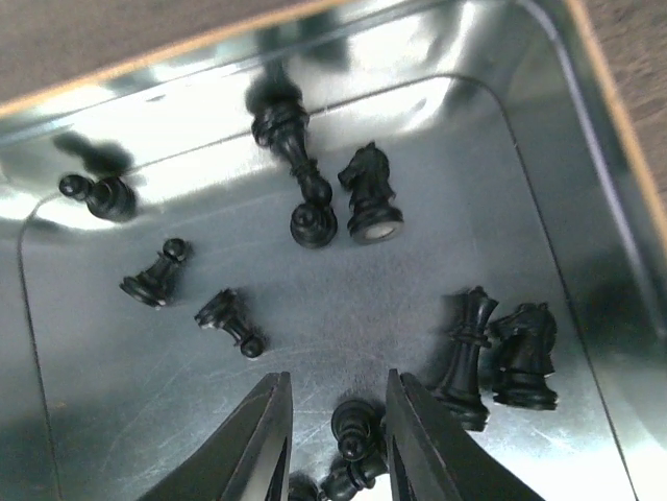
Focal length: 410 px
- From where this photo was taken, how far away is the spot at (x=643, y=62), in inches? Reply in plain English.
- The spot at (x=643, y=62) is at a depth of 5.4 in.
- Need depth of the glossy black pawn at pixel (x=353, y=426) from the camera. [inches] Reply in plain English.
- The z-distance from the camera to the glossy black pawn at pixel (x=353, y=426) is 5.0 in.
- The glossy black pawn at pixel (x=353, y=426) and the tin at pixel (x=438, y=168): distance, in inches? Reply in plain English.
- Straight-line distance, the glossy black pawn at pixel (x=353, y=426) to the tin at pixel (x=438, y=168): 3.5 in.
